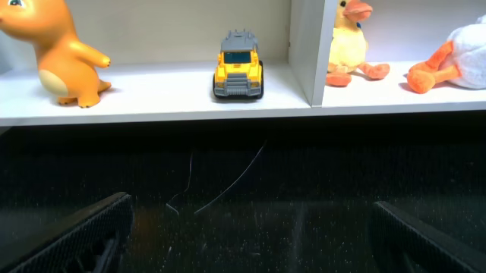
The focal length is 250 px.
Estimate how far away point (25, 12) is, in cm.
25.1
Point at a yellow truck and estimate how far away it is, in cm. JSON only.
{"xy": [238, 75], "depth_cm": 28.1}
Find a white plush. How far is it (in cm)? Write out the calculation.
Location: (468, 36)
Endpoints: (463, 27), (463, 86)
Size in the image = 86 − 27 = 59 px
Real size ≈ 7.1 cm
Depth = focal length × real size ÷ size in the image = 250 × 7.1 ÷ 59 = 30.1 cm
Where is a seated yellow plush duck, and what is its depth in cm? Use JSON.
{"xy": [350, 44], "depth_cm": 32.9}
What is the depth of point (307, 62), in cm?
30.5
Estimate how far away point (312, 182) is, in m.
0.320
